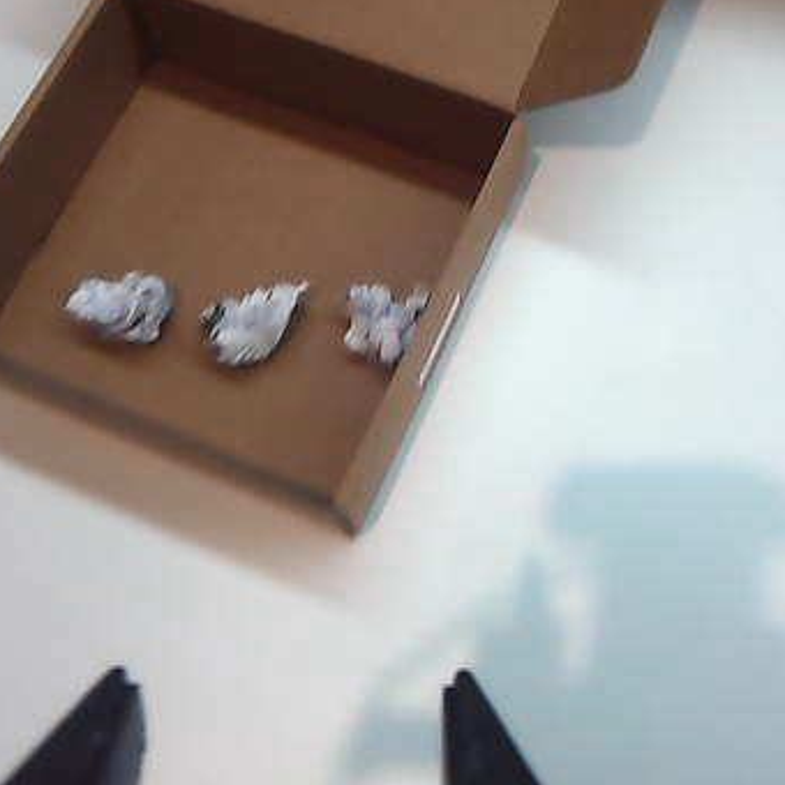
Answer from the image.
How far forward along the gripper's axis does the paper box seen at (407,384) sit relative to the gripper's fingertips, in meters? Answer: 0.260
How far should you strafe to line up with the paper box seen at (407,384), in meters? Answer: 0.008 to the right
